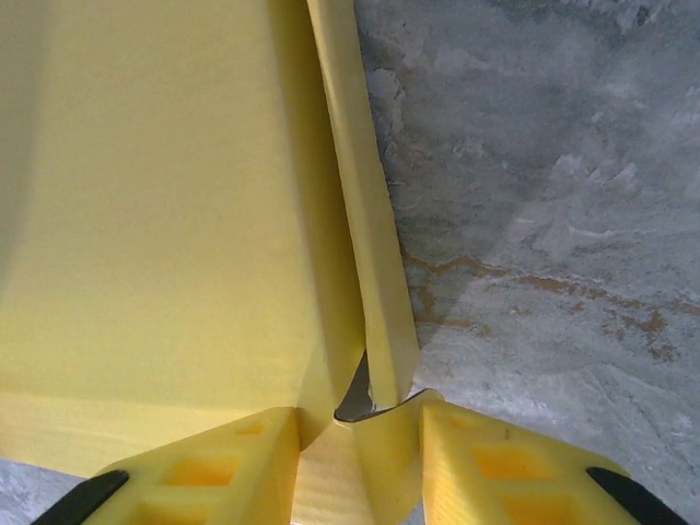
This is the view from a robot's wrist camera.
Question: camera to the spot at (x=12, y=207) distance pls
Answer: 15.2 centimetres.

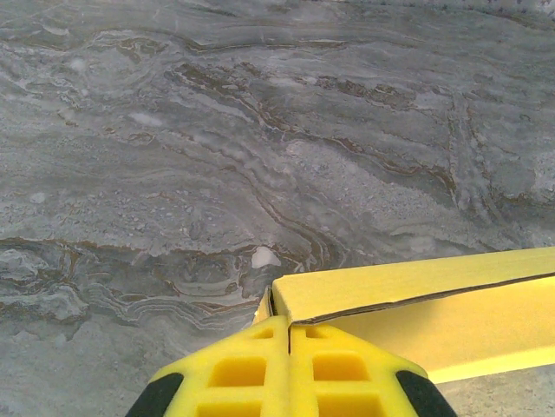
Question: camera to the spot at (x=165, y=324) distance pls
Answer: 22.0 centimetres.

